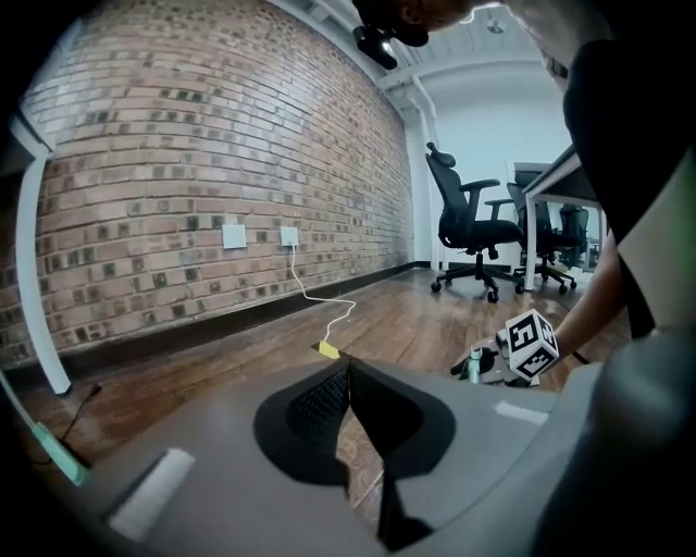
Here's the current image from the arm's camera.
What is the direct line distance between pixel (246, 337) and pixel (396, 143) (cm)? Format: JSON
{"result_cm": 244}
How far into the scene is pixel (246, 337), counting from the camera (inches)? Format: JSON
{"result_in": 22}
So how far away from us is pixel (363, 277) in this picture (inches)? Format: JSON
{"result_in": 50}
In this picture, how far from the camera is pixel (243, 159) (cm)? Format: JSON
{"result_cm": 53}
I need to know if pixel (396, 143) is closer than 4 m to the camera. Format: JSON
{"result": true}
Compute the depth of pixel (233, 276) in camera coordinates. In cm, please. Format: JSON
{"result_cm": 57}
